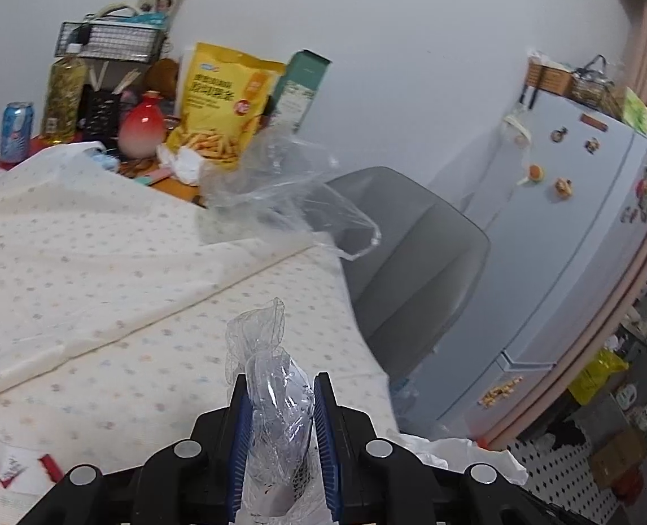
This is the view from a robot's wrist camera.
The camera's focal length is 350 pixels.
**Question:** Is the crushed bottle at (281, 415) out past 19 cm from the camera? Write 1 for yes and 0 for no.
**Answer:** 0

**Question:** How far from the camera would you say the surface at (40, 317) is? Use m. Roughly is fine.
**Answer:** 0.24

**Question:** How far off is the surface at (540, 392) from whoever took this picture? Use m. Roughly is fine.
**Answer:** 1.20

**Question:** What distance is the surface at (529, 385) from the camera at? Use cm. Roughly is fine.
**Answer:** 117

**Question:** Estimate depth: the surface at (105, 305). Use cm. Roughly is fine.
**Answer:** 28

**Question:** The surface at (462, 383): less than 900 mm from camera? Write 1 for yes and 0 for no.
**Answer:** 0

